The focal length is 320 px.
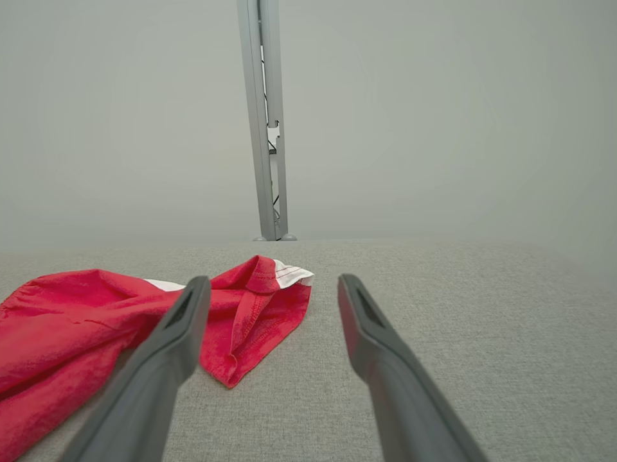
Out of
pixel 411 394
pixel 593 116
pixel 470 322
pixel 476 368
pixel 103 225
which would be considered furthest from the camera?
pixel 103 225

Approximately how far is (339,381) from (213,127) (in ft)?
1.95

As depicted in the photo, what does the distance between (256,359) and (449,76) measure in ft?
2.09

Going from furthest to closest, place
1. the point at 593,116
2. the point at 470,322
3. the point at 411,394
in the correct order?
the point at 593,116, the point at 470,322, the point at 411,394

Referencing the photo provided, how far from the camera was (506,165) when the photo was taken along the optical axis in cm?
71.7

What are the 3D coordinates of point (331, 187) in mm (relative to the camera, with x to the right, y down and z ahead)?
(48, -96, 735)

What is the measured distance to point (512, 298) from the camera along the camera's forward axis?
329 millimetres

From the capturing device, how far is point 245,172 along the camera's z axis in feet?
2.33

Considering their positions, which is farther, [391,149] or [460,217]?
[460,217]

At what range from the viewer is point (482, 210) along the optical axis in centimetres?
75.8

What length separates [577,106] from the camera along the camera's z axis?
2.186 ft

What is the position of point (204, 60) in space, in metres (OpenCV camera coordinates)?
(-0.202, -0.330, 0.617)

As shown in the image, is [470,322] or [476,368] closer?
[476,368]

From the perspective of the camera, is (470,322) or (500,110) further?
(500,110)

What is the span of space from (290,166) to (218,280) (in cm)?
48.1

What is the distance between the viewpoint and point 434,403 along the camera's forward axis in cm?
6.2

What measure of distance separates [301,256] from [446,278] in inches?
6.61

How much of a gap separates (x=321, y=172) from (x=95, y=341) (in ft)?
1.92

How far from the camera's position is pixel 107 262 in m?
0.40

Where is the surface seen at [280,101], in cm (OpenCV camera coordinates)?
(-5.9, -26.1, 65.8)

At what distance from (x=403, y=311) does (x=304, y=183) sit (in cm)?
47.4

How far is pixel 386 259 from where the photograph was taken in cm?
40.6

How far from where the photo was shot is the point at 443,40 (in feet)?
2.04
